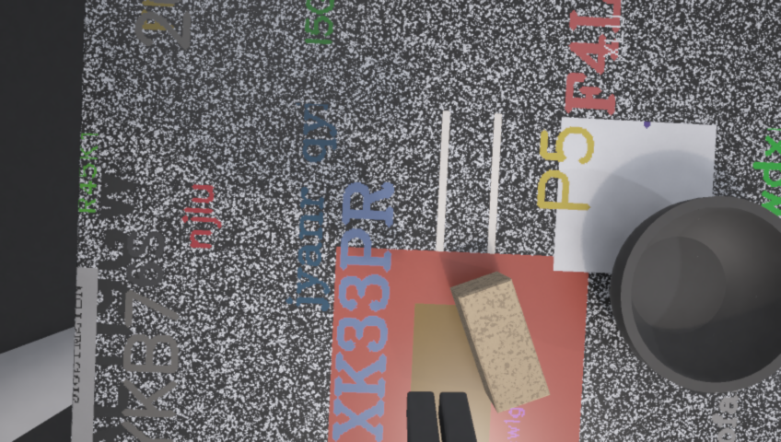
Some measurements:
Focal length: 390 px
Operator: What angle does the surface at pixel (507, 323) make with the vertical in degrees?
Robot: 90
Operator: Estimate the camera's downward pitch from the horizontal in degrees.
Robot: 88
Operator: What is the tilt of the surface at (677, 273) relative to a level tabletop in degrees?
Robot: 0
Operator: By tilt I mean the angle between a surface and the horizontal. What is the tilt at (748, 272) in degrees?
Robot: 41
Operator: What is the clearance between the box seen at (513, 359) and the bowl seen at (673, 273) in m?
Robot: 0.04
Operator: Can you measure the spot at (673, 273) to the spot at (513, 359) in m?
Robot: 0.09
